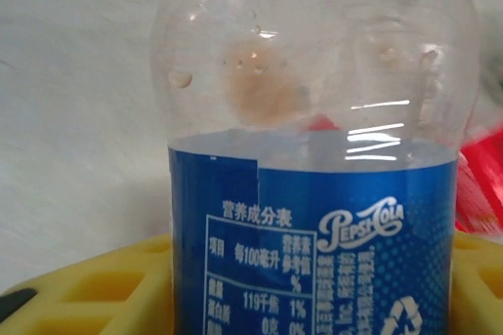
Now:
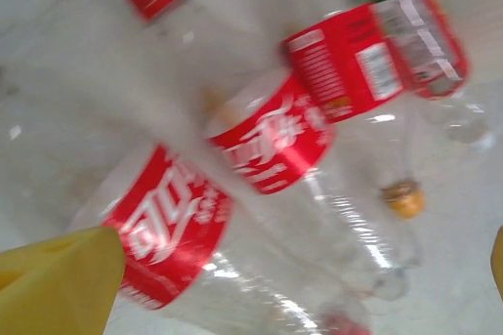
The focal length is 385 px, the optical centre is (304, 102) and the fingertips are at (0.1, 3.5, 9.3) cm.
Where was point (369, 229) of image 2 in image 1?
out of view
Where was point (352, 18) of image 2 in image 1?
[498, 137]
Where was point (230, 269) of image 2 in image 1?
out of view
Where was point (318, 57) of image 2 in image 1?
[464, 175]
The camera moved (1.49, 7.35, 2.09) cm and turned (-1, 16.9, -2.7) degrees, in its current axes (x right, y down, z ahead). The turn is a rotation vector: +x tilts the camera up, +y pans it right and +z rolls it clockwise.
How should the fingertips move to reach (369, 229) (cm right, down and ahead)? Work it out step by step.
Same point in image 1: out of view, so can't triangulate
Depth by eye ~ 24.9 cm
Right of the camera = (x - centre x) * depth / focal length = (369 - 304) * 24.9 / 385 = 4.2 cm
Down from the camera = (y - centre y) * depth / focal length = (229 - 102) * 24.9 / 385 = 8.2 cm
From the fingertips = (right, down, depth) - fingertips = (4.2, 8.2, 24.9) - (0.1, 3.5, 9.3) = (4.1, 4.7, 15.6) cm
Would closing now pinch that exact spot? no
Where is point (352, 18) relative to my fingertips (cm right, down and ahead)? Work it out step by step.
Same point in image 1: (498, 137)
Lens distortion: small
Corrected for the turn = (498, 137) rotated by (1, -16.9, 2.7) degrees = (369, 133)
Disparity in y = 133 - 18 = 115 px
Pixels from centre = 133 - 102 = 31 px
Depth = (focal length * move down - pixels from centre * move ahead) / disparity = (385 * 7.35 - 31 * 2.09) / 115 = (2829.75 - 64.79) / 115 = 2764.96 / 115 = 24.0 cm
Right of the camera = (x - centre x) * depth / focal length = (352 - 304) * 24.0 / 385 = 3.0 cm
Down from the camera = (y - centre y) * depth / focal length = (18 - 102) * 24.0 / 385 = -5.2 cm
From the fingertips = (right, down, depth) - fingertips = (3.0, -5.2, 24.0) - (0.1, 3.5, 9.3) = (2.9, -8.7, 14.7) cm
Would closing now pinch that exact spot? no
